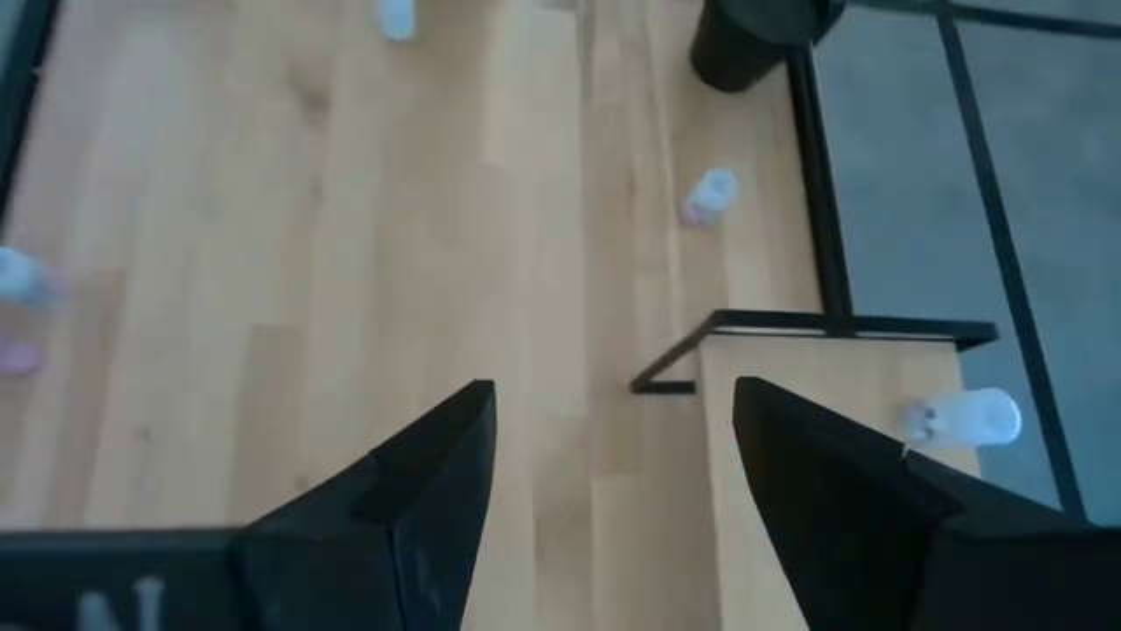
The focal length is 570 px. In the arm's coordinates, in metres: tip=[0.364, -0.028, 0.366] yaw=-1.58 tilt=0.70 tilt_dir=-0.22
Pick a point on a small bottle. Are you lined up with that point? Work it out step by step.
Small bottle: pixel (713, 193)
Going straight down, the gripper lands at: (491, 479)
Gap right in the image ≈ 0.185 m
Gap up in the image ≈ 0.244 m
Image right, in the arm's axes = (cos(yaw), sin(yaw)) = (cos(-1.58), sin(-1.58)) = (-0.009, -1.000)
Image up, in the arm's axes = (-sin(yaw), cos(yaw)) = (1.000, -0.009)
Move = gap right × image right + gap up × image up = 0.185 × (-0.009, -1.000) + 0.244 × (1.000, -0.009) = (0.242, -0.187) m
Goal = tip + move = (0.364, -0.028) + (0.242, -0.187) = (0.606, -0.215) m
Distance to move = √(0.242² + (-0.187)²) = 0.306 m
Lined up (within 0.02 m)? 0.306 ≥ 0.02, so no
